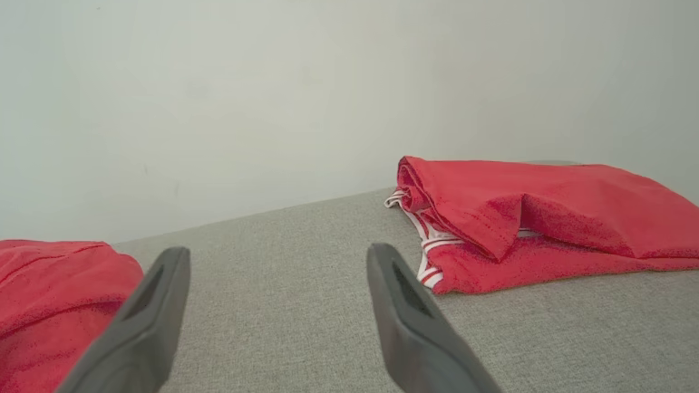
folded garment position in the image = [556, 216]
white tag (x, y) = Not in the image.
